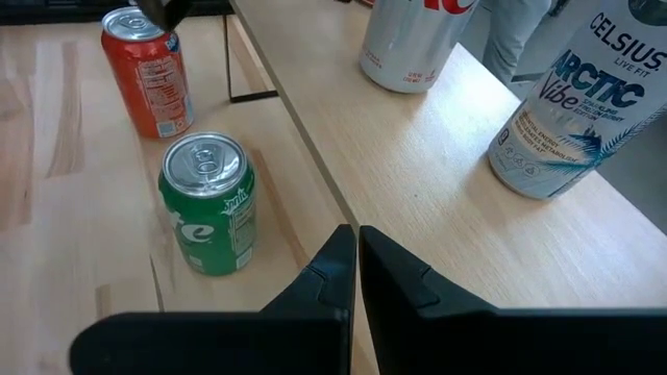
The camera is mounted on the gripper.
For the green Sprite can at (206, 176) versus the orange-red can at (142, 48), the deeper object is the orange-red can.
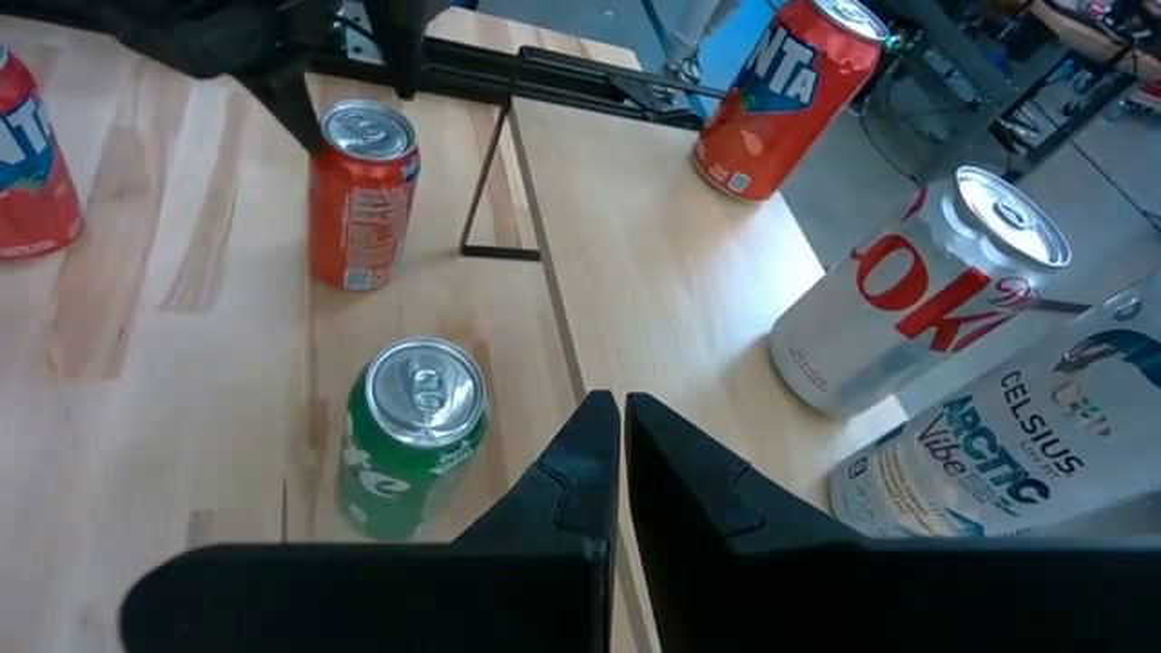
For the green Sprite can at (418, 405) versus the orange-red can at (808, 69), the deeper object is the orange-red can.
